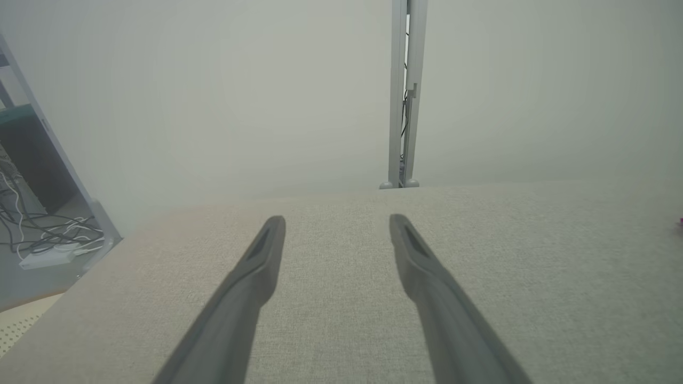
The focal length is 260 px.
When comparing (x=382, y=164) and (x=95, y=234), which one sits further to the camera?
(x=95, y=234)

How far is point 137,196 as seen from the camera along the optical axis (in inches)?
32.69

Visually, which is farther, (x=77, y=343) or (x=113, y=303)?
(x=113, y=303)

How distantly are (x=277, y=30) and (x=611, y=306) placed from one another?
0.73 metres

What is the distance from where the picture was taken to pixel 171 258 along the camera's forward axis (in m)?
0.35

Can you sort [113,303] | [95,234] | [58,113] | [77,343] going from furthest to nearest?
[95,234] > [58,113] > [113,303] > [77,343]

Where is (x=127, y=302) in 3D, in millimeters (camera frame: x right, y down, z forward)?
(-247, 114, 292)

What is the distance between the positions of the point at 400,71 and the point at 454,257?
1.663 ft

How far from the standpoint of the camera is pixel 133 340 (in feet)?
0.81

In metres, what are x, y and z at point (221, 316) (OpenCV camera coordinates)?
(-0.029, 0.027, 0.062)

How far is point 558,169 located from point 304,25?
798 mm

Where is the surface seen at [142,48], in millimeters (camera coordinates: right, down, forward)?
(-486, -383, 612)

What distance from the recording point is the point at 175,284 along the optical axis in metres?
0.31

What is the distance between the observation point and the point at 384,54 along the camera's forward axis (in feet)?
1.99

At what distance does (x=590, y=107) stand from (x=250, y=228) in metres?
0.88

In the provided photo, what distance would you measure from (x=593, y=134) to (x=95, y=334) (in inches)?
43.07

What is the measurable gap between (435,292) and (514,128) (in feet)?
2.60

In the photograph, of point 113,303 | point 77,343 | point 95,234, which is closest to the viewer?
point 77,343

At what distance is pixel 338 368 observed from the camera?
0.689 feet

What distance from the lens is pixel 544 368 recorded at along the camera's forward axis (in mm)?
196

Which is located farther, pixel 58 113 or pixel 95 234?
pixel 95 234

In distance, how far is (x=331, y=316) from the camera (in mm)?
250

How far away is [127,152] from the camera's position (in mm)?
752
